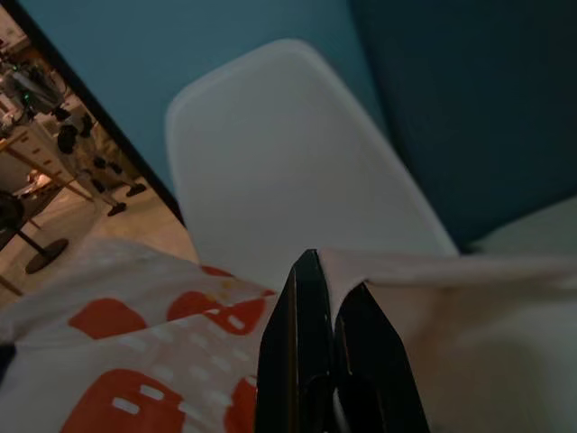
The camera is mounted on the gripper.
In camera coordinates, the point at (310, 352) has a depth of 68 mm.
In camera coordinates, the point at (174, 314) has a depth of 317 mm.
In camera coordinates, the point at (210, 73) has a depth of 481 mm.
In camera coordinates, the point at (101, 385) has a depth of 222 mm.
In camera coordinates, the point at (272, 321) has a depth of 78 mm.
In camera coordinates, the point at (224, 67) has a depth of 467 mm.
